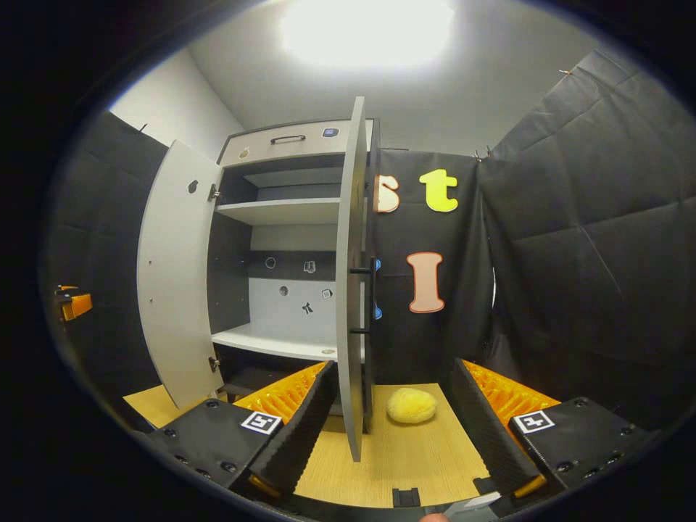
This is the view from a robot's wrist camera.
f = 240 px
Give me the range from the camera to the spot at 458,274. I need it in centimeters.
110.3 centimeters
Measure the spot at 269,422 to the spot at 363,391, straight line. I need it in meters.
0.555 meters
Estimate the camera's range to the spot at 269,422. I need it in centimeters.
7.0 centimeters
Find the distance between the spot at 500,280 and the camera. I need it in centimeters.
94.7 centimeters
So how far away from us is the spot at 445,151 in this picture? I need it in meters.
1.287 meters
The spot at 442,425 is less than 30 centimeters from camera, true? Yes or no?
no
